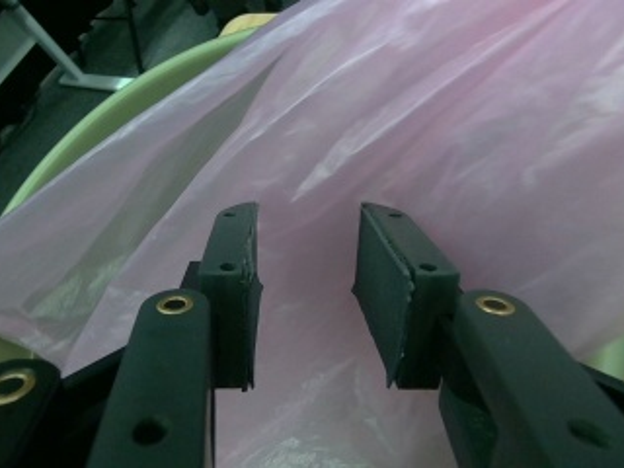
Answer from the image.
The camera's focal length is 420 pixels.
Prompt: Can you tell if the surface at (63, 443) is closer to the camera than the surface at (373, 219)? (yes/no)
Response: Yes

Prompt: Along the viewing direction, how far away is the surface at (43, 121)?
Response: 176.2 centimetres

Prompt: Give an estimate of the distance between the surface at (63, 443) and the surface at (43, 121).
Response: 212.2 centimetres

Prompt: What is the depth value of the surface at (521, 178)?
Response: 11.7 centimetres

